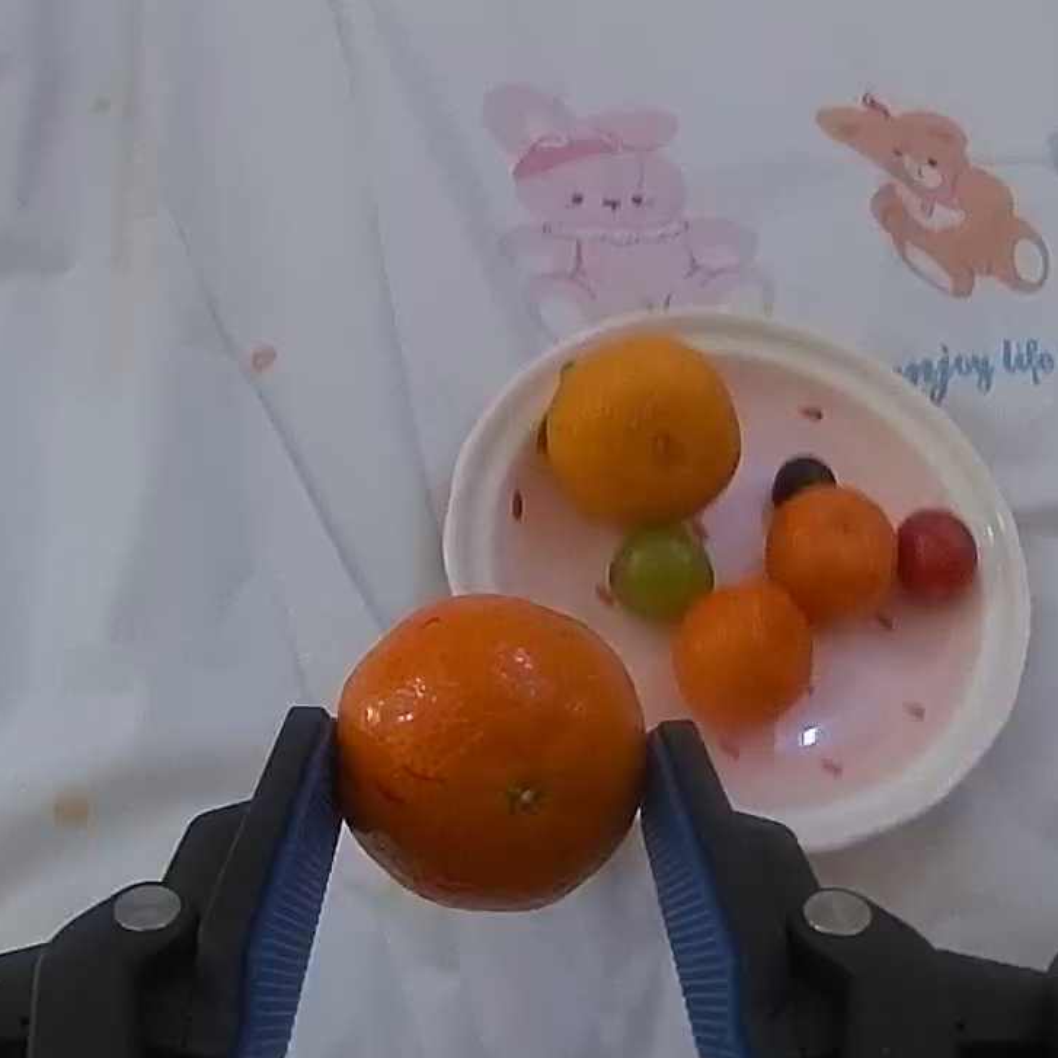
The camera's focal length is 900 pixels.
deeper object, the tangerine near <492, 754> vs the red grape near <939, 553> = red grape
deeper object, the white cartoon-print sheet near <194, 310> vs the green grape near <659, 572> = white cartoon-print sheet
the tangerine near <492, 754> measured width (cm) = 3.9
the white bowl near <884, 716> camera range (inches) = 10.4
